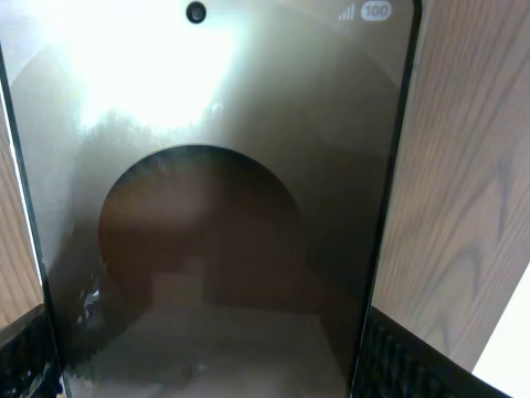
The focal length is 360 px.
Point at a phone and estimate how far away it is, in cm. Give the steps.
Position in the image: (204, 112)
Edges: (24, 198), (387, 198)
Apparent size = 387 - 24 = 363 px
True size: about 7.9 cm
Distance from the camera = focal length * true size / apparent size = 360 * 7.9 / 363 = 7.8 cm
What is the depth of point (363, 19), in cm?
6.5
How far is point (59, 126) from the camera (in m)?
0.074
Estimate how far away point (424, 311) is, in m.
0.387
